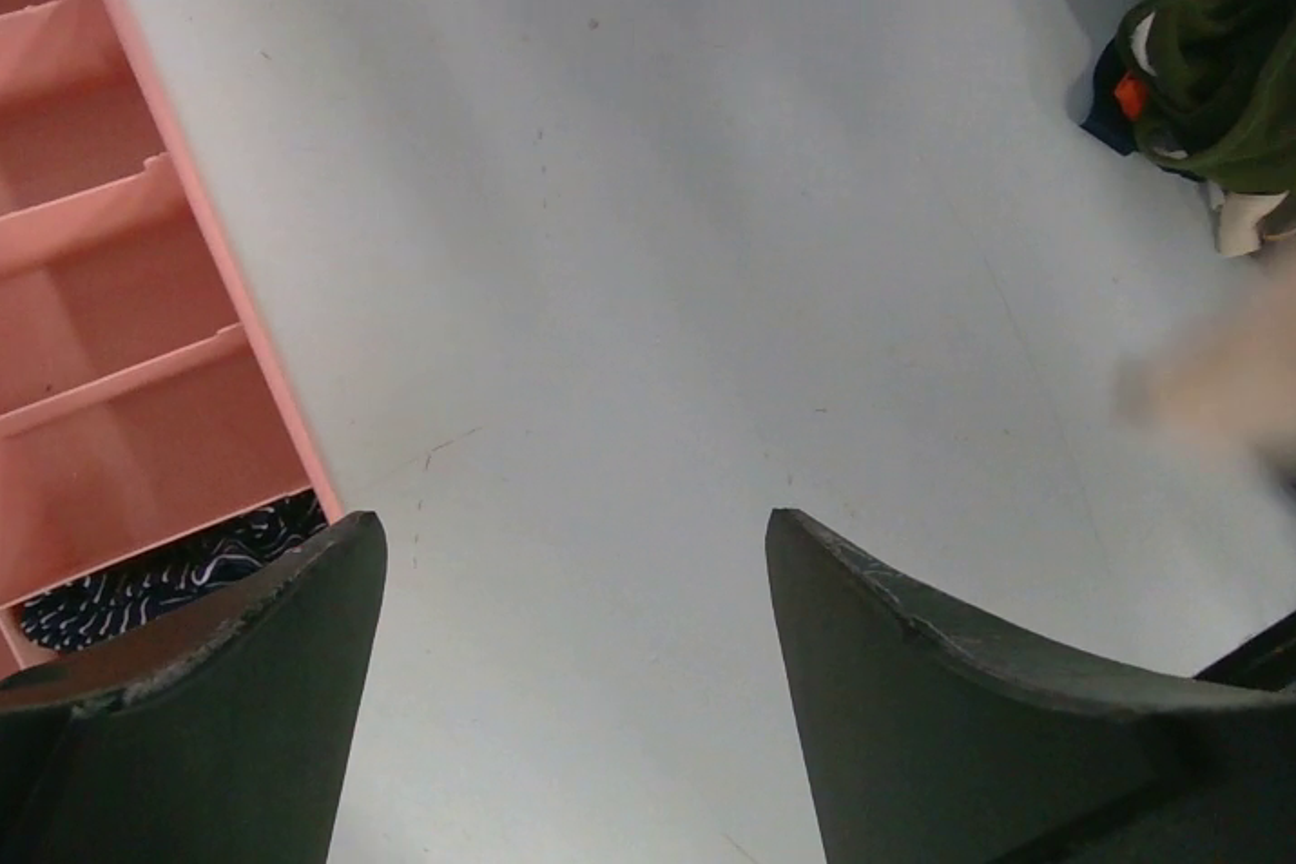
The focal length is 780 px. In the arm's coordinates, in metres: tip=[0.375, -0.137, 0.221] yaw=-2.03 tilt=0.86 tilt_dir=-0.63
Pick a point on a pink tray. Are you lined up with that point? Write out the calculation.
Pink tray: pixel (55, 415)
Going straight down, the gripper lands at: (488, 462)
Gap right in the image ≈ -0.174 m
Gap up in the image ≈ 0.022 m
Image right, in the arm's axes = (cos(yaw), sin(yaw)) = (cos(-2.03), sin(-2.03)) = (-0.443, -0.896)
Image up, in the arm's axes = (-sin(yaw), cos(yaw)) = (0.896, -0.443)
Move = gap right × image right + gap up × image up = -0.174 × (-0.443, -0.896) + 0.022 × (0.896, -0.443) = (0.097, 0.146) m
Target = tip + move = (0.375, -0.137) + (0.097, 0.146) = (0.472, 0.009) m
Length of the move = √(0.097² + 0.146²) = 0.175 m
Lined up (within 0.02 m)? 0.175 ≥ 0.02, so no
